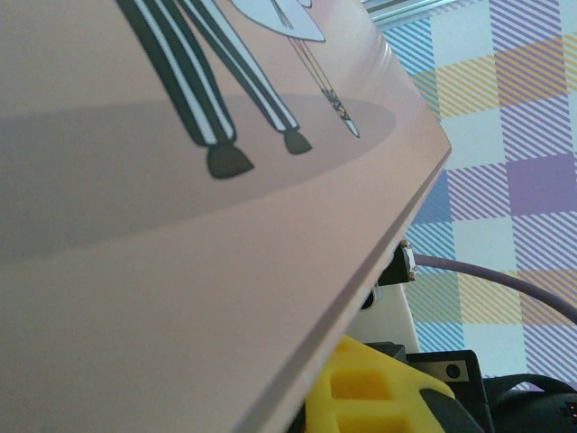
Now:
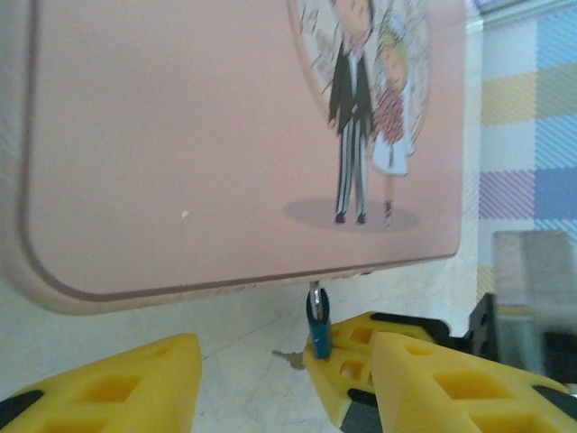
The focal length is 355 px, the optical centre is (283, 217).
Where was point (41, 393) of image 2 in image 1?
on the gripper
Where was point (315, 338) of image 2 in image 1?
moved
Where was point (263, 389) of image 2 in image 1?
out of view
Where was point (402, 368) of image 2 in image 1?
on the gripper
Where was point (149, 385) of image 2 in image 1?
on the gripper
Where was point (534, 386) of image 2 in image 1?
on the gripper
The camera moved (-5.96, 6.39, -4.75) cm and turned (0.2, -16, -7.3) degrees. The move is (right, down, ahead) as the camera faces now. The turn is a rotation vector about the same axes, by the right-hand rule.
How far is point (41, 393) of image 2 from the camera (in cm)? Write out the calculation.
Match in image 1: it moves with the camera, so can't triangulate
Depth by eye ≈ 6.2 cm
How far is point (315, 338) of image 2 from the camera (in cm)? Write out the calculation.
Match in image 1: it moved, so can't triangulate
Depth by eye ≈ 17.1 cm
